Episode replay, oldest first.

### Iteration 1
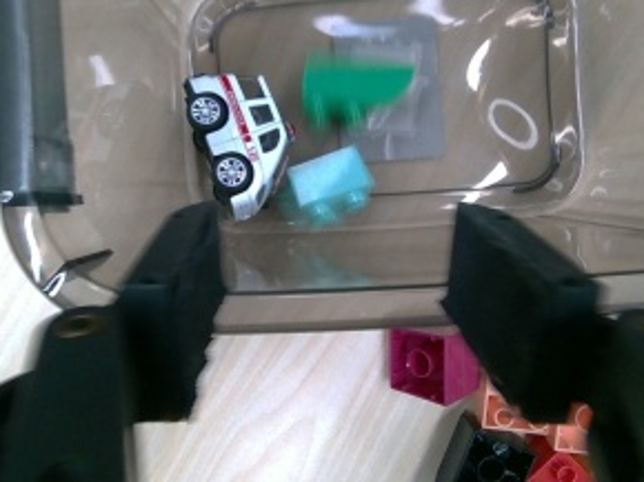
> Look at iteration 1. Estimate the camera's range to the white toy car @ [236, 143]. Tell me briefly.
Estimated at 203 millimetres.

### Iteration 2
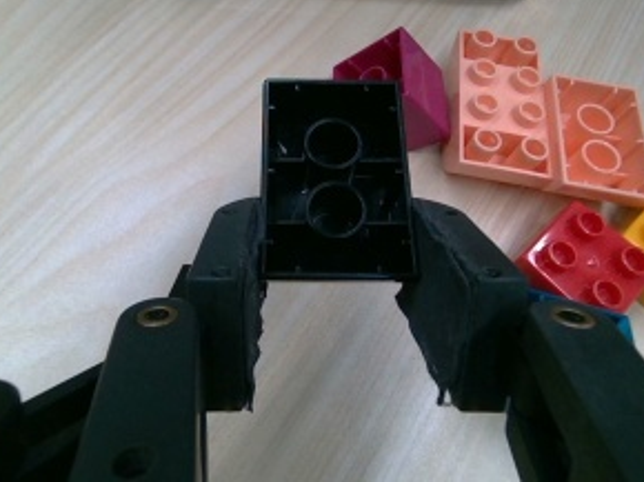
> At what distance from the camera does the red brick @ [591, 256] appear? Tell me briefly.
Depth: 147 millimetres.

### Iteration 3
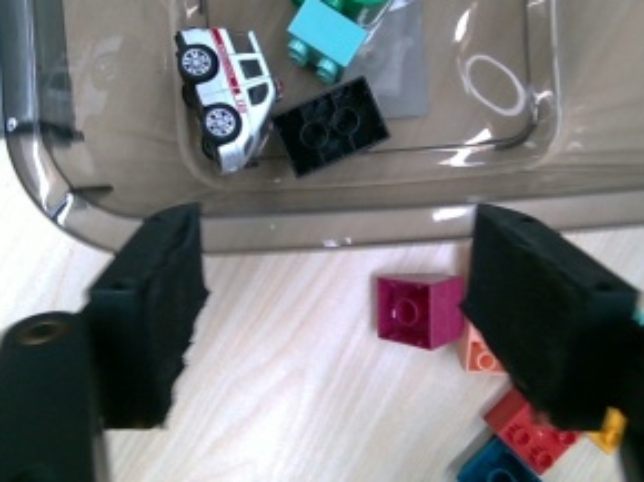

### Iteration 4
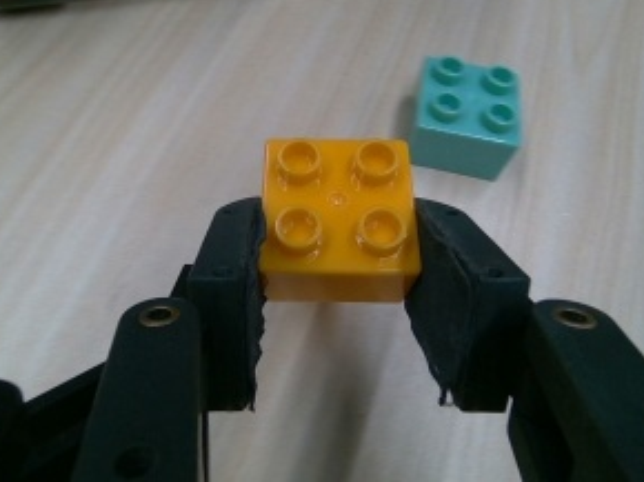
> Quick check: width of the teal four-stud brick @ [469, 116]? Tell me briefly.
Close to 32 millimetres.
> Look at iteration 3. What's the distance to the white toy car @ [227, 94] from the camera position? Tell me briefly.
Looks like 207 millimetres.
